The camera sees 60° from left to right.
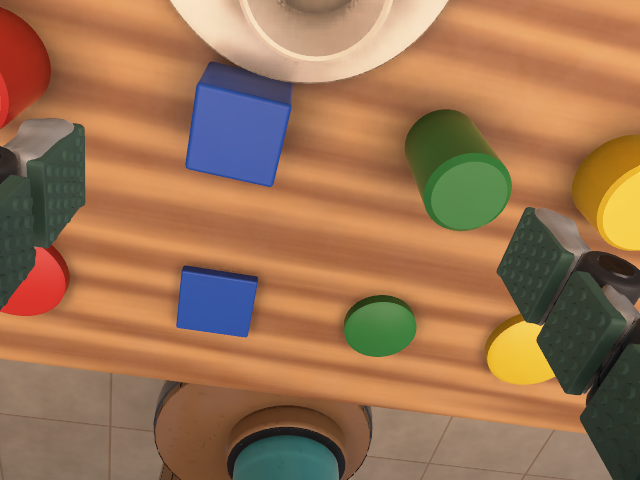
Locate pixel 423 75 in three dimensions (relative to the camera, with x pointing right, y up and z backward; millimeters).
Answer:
(73, 117, -393)

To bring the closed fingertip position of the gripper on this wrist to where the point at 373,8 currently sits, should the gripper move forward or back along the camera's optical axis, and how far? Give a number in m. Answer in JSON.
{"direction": "forward", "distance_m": 0.156}

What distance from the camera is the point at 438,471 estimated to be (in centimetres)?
217.3

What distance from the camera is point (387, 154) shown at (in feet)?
1.392

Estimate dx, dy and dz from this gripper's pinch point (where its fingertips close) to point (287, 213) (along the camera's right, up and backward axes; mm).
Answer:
(-23, 12, -300)

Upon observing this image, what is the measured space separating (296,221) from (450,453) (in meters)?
1.928

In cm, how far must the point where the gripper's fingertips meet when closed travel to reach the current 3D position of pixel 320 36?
20.7

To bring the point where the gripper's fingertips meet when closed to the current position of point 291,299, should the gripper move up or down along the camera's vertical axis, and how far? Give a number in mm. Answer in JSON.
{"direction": "down", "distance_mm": 63}

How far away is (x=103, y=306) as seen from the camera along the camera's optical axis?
19.53 inches

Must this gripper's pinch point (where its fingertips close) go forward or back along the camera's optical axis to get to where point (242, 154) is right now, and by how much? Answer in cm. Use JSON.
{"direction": "forward", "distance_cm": 21.3}

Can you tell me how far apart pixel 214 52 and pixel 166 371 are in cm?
31.3

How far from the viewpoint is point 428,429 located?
203.8 cm

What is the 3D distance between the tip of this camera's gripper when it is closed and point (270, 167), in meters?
0.224

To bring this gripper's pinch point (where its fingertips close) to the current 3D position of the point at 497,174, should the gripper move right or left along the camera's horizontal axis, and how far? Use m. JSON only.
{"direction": "right", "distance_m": 0.113}

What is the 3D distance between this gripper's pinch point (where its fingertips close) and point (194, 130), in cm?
22.6

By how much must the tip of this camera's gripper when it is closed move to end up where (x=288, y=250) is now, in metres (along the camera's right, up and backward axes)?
(-0.024, -0.019, -0.320)

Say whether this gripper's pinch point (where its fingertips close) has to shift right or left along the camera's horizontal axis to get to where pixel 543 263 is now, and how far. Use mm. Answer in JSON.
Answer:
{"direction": "right", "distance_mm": 59}

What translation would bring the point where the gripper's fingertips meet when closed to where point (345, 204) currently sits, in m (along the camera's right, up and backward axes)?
(0.024, 0.019, -0.297)

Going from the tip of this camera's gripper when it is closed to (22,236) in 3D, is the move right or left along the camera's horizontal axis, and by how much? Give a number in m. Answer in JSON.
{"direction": "left", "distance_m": 0.056}

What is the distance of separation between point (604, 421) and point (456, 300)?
40.0cm
